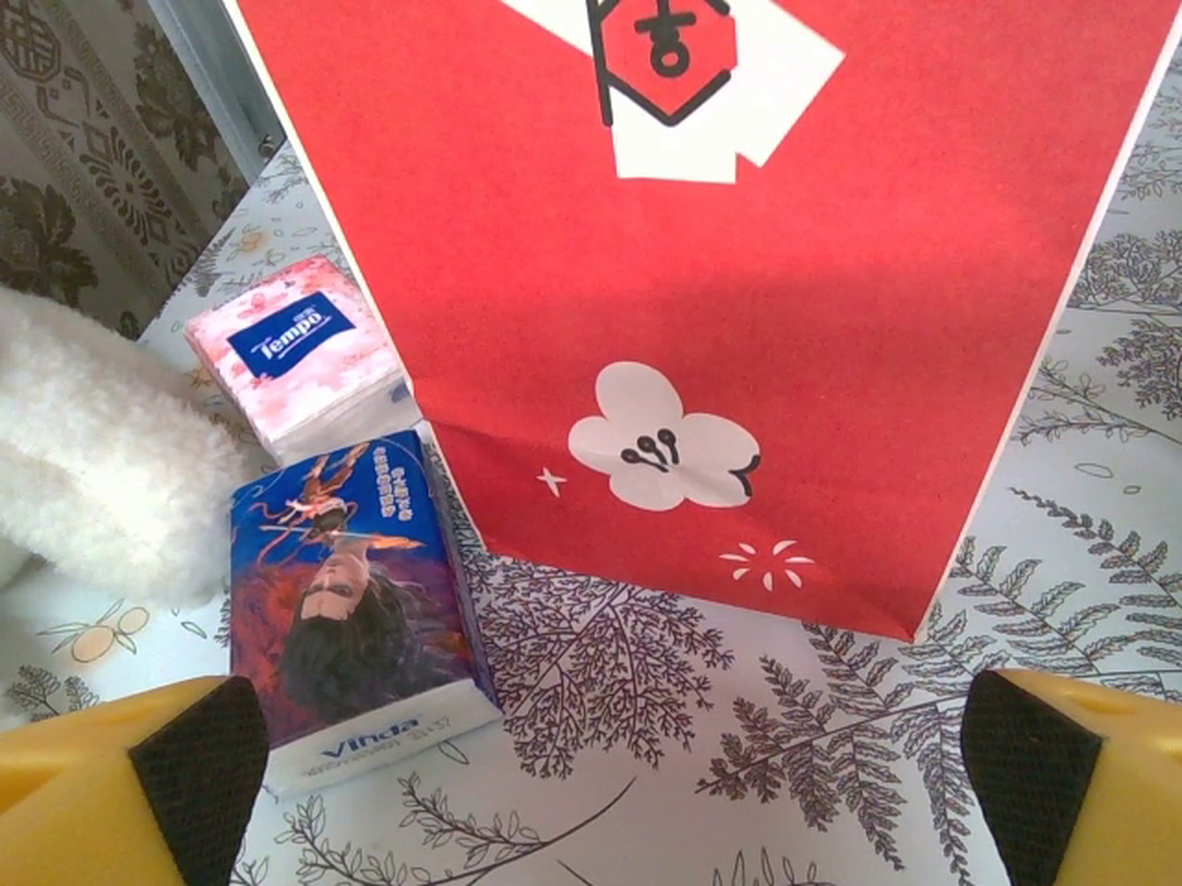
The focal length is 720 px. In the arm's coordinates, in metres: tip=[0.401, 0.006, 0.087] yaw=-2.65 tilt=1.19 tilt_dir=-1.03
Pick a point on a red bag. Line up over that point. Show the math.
Red bag: pixel (739, 277)
Spot straight below the gripper: (651, 844)
Offset right in the image ≈ 0.022 m
Offset up in the image ≈ 0.048 m
Image right, in the arm's axes = (cos(yaw), sin(yaw)) = (cos(-2.65), sin(-2.65)) = (-0.882, -0.472)
Image up, in the arm's axes = (-sin(yaw), cos(yaw)) = (0.472, -0.882)
Move = offset right × image right + offset up × image up = 0.022 × (-0.882, -0.472) + 0.048 × (0.472, -0.882) = (0.003, -0.053) m
Target = tip + move = (0.401, 0.006) + (0.003, -0.053) = (0.404, -0.047) m
Length of the move = √(0.003² + (-0.053)²) = 0.053 m
Already lined up (within 0.02 m)? 0.053 ≥ 0.02, so no
